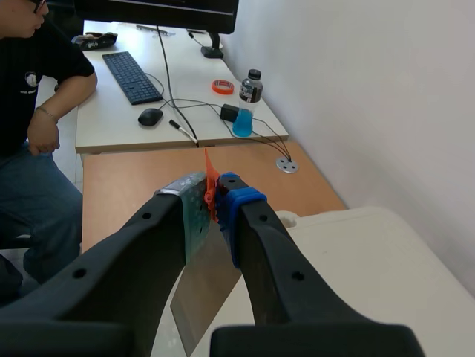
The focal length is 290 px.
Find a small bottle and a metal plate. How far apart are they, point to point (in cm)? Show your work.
Small bottle: at (251, 87), depth ≈ 87.4 cm
Metal plate: at (287, 166), depth ≈ 93.5 cm
Difference across the image ≈ 26.5 cm
Depth difference = 93.5 - 87.4 = 6.1 cm
Straight-line distance = √(difference across the image² + depth difference²) = √(26.5² + 6.1²) = 27.2 cm
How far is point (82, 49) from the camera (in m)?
1.24
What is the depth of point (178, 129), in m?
0.95
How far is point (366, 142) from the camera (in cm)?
76.5
